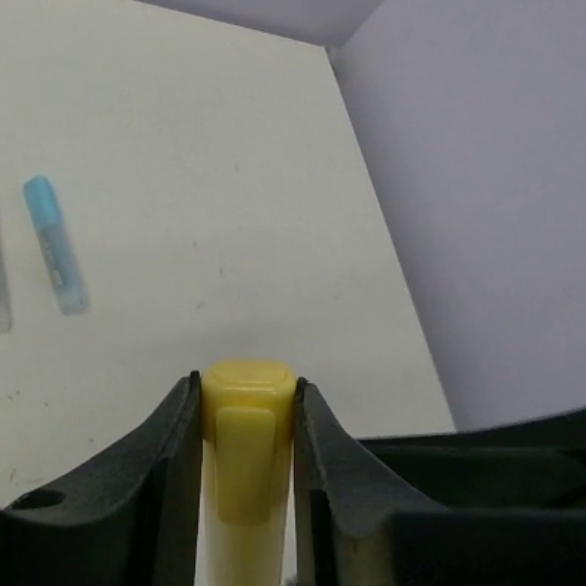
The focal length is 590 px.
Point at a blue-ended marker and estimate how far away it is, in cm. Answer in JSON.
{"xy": [38, 193], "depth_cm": 48.7}
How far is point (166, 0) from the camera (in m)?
0.660
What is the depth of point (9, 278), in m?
0.467
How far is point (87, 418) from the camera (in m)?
0.467
